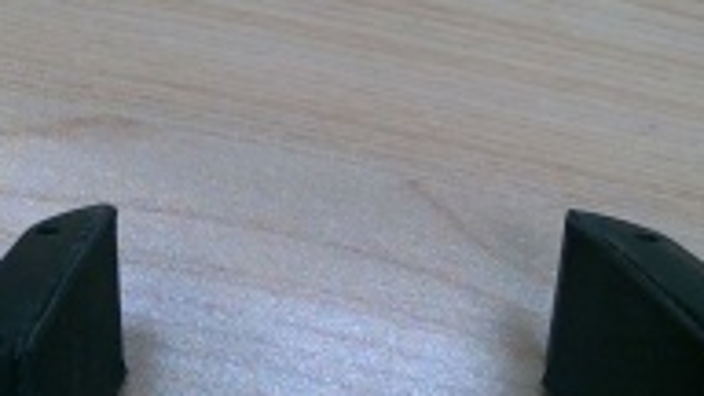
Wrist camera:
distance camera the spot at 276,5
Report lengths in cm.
14.1 cm

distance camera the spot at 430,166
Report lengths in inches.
5.0 in

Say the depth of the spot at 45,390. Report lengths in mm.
65 mm

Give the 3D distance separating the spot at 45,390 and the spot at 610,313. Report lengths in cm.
5.4 cm

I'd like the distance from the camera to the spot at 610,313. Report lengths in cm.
8.2 cm

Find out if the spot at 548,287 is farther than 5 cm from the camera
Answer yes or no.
yes

